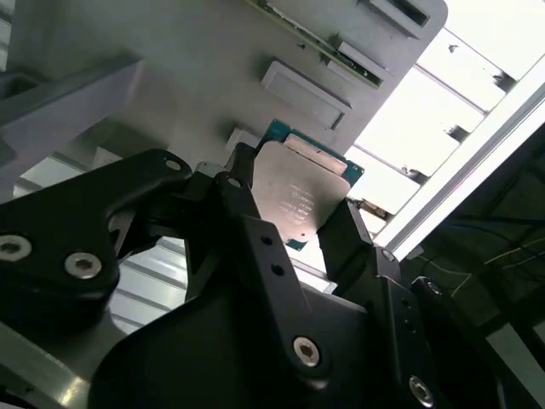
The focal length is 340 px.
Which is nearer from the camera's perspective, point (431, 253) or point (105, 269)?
point (105, 269)

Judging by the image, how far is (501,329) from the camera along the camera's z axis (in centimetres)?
147.8

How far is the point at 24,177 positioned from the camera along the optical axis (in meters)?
0.262

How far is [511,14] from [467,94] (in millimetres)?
47

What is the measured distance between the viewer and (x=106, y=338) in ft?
0.202

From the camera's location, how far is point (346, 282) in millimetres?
125

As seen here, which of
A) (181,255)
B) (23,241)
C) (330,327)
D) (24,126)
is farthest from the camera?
(181,255)

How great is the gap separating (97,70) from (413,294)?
0.175 m

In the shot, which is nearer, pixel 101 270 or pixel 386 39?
pixel 101 270

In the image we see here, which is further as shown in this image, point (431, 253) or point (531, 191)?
point (431, 253)

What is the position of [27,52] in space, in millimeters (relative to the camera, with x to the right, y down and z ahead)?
(-152, -93, 207)

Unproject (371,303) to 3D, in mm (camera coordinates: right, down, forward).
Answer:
(29, 29, 97)

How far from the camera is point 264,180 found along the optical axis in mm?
144

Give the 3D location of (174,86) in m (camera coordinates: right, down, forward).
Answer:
(-0.061, -0.074, 0.214)

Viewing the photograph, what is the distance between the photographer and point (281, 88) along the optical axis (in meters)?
0.201

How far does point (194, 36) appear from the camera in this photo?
0.652 feet

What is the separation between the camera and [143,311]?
1.121ft

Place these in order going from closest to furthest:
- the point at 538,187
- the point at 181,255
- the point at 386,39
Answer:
the point at 386,39 < the point at 181,255 < the point at 538,187

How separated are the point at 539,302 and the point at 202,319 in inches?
61.66

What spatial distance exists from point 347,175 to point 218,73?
0.379ft

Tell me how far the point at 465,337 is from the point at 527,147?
4.029 ft

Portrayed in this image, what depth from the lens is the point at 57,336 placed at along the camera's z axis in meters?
0.058

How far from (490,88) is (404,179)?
80 mm
